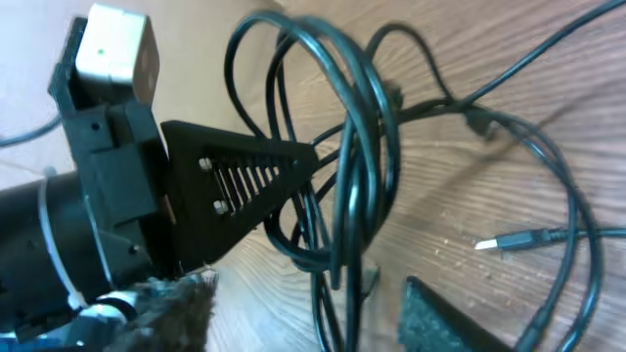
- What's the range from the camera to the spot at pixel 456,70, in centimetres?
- 29.4 cm
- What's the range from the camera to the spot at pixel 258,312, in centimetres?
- 44.9 cm
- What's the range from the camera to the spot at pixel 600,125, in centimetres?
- 19.0 cm
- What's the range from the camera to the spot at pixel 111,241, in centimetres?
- 9.9 cm
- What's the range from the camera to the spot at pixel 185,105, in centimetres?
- 82.3 cm
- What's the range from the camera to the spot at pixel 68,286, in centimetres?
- 11.5 cm
